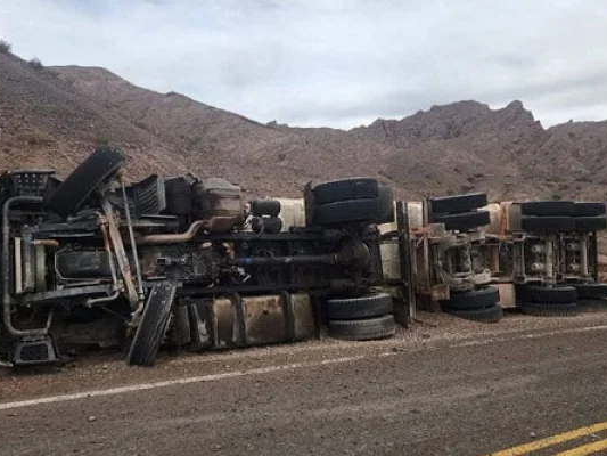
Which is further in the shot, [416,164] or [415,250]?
[416,164]

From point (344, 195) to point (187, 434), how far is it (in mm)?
4587

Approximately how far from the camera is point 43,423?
4.08 m

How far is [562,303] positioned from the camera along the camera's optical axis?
10.7 meters

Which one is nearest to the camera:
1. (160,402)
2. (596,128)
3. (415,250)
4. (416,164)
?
(160,402)

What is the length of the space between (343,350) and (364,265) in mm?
1623

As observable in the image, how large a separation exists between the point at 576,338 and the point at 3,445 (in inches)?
242

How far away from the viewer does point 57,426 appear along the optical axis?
400cm

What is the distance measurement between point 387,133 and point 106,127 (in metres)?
45.4

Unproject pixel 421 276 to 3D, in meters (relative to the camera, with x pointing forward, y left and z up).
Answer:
(9.47, -1.66, -0.68)

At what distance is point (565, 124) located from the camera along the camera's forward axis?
65913 millimetres

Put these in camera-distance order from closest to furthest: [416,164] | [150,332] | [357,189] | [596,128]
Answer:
[150,332] < [357,189] < [416,164] < [596,128]

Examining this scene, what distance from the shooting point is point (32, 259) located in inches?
243

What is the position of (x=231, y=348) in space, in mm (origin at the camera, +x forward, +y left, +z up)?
(7079, 750, -1256)

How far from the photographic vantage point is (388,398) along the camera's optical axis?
15.4ft

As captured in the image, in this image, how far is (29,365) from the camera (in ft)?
19.2

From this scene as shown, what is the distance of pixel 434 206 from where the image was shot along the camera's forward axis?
10.1 m

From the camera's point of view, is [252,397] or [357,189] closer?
[252,397]

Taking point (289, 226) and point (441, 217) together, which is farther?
point (441, 217)

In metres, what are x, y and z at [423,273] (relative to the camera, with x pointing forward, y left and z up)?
(9.44, -1.67, -0.63)

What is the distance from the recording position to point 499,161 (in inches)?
2149

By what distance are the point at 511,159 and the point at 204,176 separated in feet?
126

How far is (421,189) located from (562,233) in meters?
29.3
